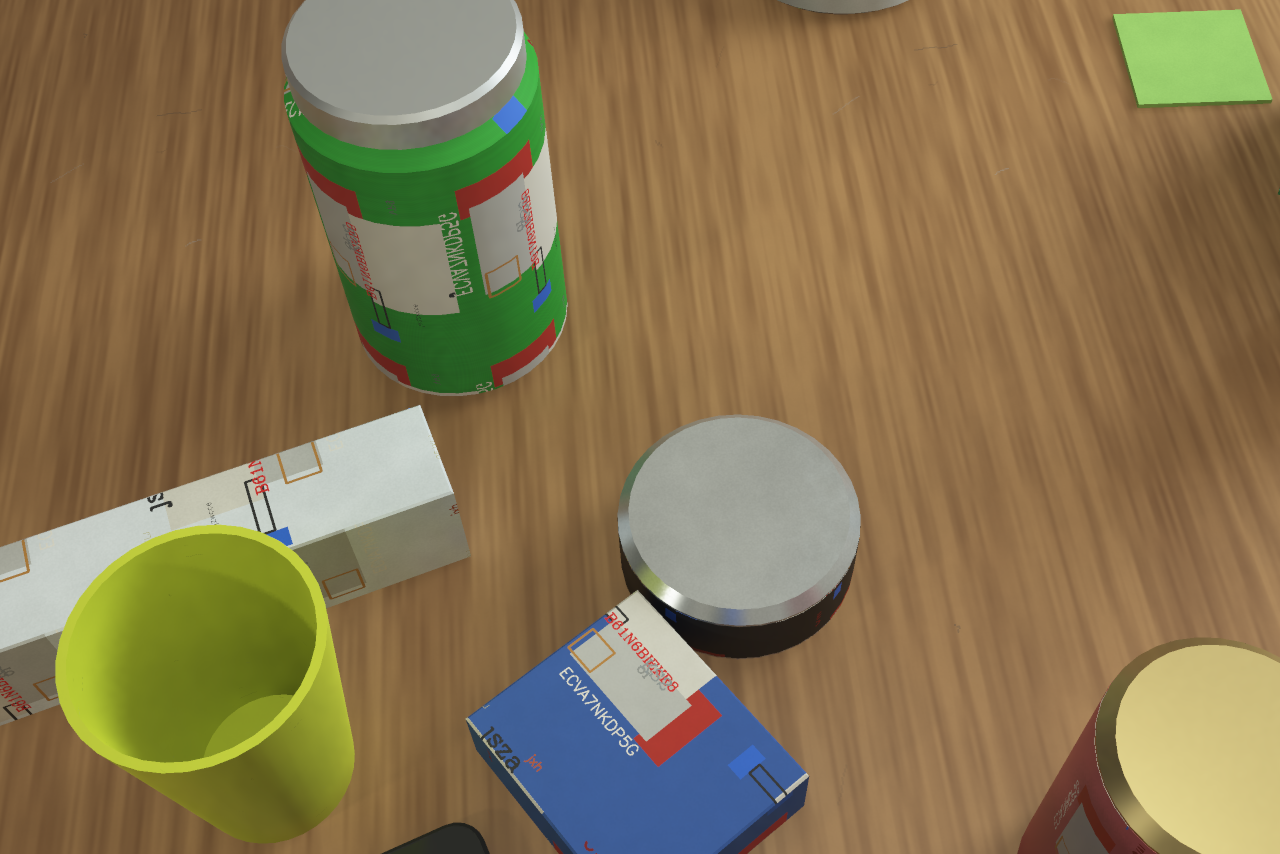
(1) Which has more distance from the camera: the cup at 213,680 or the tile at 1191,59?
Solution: The tile is more distant.
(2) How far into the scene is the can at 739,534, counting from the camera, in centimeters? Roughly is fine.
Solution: Depth: 50 cm.
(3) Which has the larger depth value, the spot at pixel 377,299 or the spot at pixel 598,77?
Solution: Looks like the spot at pixel 598,77.
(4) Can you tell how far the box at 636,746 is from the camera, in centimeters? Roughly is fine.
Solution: 47 cm from the camera.
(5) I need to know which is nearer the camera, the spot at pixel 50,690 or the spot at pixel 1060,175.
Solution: The spot at pixel 50,690 is nearer the lens.
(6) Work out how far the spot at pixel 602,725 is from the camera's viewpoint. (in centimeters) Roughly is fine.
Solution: The camera is 47 cm from the spot at pixel 602,725.
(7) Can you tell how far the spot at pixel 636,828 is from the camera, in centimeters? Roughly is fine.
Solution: The depth is 45 cm.
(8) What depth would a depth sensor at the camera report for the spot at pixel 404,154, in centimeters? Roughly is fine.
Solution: Its depth is about 47 cm.
